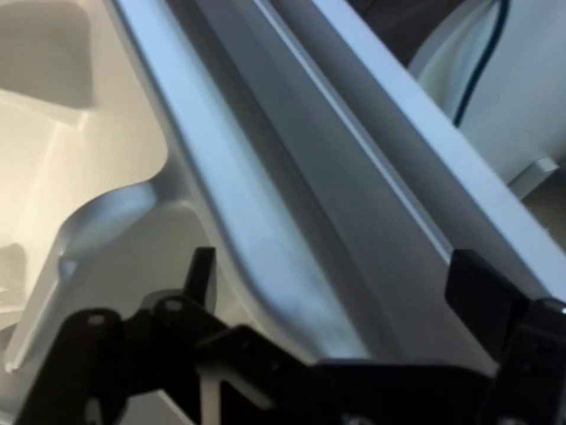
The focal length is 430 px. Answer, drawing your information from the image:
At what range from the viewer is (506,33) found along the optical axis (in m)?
0.423

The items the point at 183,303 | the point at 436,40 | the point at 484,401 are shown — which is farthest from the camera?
the point at 436,40

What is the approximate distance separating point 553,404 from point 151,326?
3.40 inches

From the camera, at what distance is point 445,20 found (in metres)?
0.364

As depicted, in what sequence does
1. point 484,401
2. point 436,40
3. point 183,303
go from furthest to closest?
point 436,40
point 183,303
point 484,401

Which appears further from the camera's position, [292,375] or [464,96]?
[464,96]

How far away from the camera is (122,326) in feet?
0.350

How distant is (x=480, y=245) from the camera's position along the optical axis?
0.170 meters

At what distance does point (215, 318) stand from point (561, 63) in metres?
0.556

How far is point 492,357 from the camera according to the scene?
138 millimetres

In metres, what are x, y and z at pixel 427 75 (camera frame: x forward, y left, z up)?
(0.383, -0.123, 0.118)

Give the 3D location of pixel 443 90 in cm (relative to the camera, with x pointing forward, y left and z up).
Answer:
(40.7, -14.5, 11.1)

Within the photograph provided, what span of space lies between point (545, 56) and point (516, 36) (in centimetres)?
8.4

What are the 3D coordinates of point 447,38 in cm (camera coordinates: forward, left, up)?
(36.4, -13.3, 14.2)

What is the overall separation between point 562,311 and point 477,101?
41.7cm

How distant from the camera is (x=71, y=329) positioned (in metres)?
0.100

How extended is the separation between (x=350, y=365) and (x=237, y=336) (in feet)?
0.084

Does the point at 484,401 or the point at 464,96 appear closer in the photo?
the point at 484,401

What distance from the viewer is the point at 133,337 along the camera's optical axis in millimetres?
108

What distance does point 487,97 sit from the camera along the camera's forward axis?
0.490 meters

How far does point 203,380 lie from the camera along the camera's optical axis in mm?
95

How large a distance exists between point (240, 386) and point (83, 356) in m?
0.036
